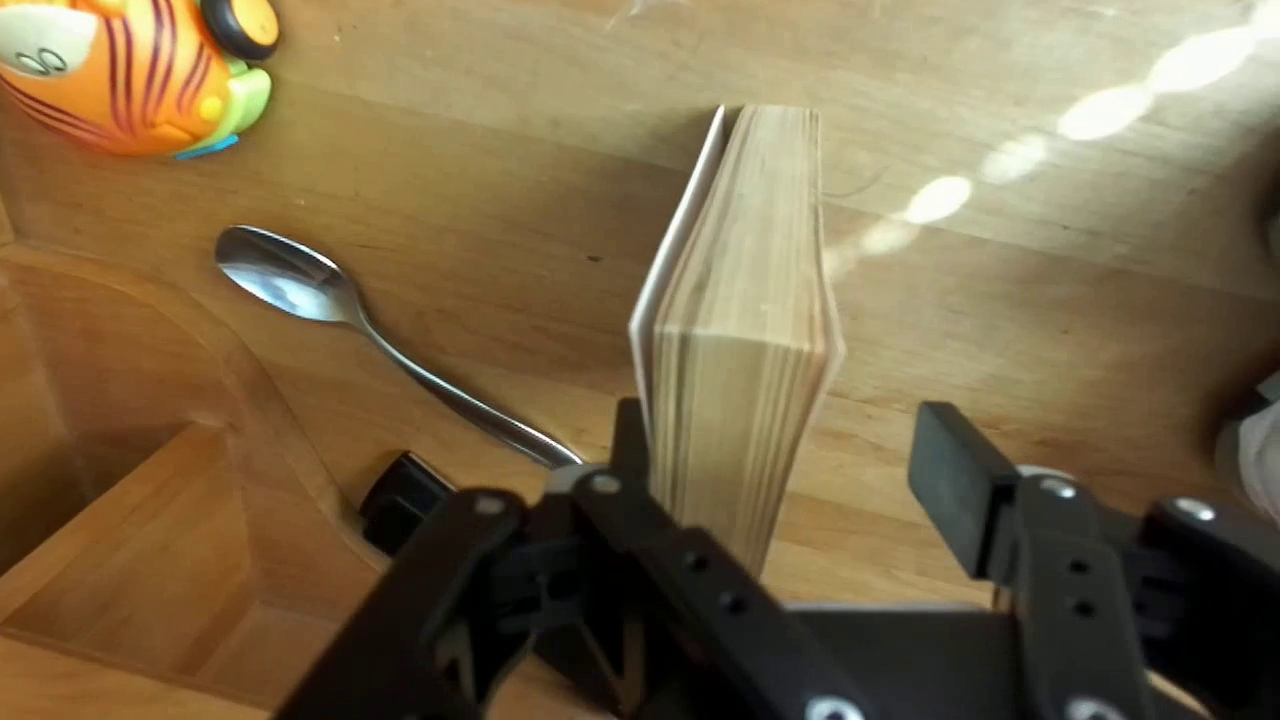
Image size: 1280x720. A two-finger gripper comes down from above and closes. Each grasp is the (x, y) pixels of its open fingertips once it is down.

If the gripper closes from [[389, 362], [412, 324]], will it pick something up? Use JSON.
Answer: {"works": true}

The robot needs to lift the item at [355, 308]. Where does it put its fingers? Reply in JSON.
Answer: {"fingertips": [[378, 359], [421, 321]]}

